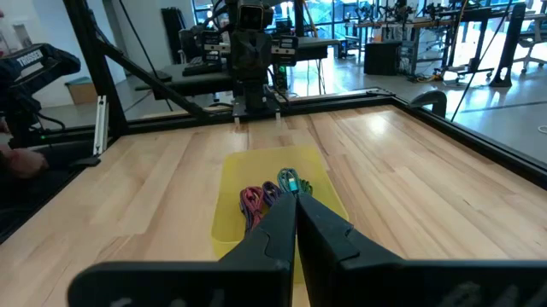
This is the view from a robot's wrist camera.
[request] distance camera the point at [225, 136]
Use centimetres.
[reply] 64.6
[request] Determine the distance from the point at [144, 191] to the point at [193, 71]. Use centimetres.
[reply] 76.6
[request] Which has the larger distance to the camera, the point at [93, 258] or the point at [144, 141]?
[reply] point at [144, 141]
[request] What is the distance between the point at [93, 258] and the point at [225, 136], measured point to point? Use centimetres.
[reply] 37.8
